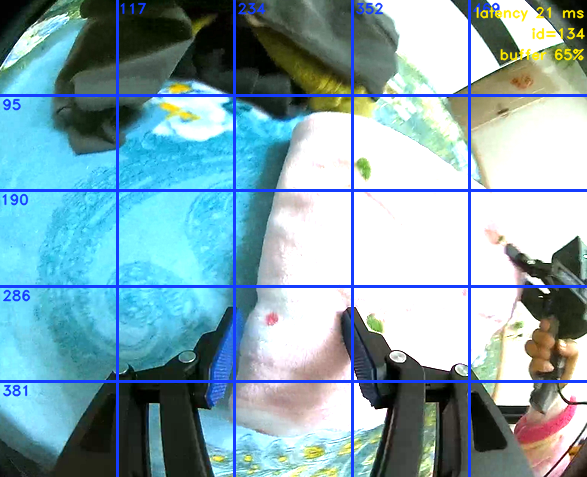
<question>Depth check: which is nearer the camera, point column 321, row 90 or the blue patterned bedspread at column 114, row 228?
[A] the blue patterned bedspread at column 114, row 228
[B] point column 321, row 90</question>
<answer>A</answer>
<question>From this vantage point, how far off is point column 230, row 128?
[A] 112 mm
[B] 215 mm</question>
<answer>B</answer>
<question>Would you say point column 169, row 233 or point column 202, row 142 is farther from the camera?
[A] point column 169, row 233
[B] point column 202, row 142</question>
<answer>B</answer>
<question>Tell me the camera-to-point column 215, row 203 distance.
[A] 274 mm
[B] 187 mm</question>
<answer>B</answer>
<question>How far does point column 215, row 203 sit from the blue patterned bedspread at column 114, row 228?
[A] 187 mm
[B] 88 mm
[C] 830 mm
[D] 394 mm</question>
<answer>B</answer>
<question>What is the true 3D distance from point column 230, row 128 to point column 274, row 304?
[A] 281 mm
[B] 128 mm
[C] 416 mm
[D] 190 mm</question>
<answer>D</answer>
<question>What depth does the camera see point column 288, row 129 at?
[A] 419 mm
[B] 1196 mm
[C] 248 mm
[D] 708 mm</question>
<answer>C</answer>
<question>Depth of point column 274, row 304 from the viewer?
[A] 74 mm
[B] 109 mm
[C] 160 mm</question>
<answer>B</answer>
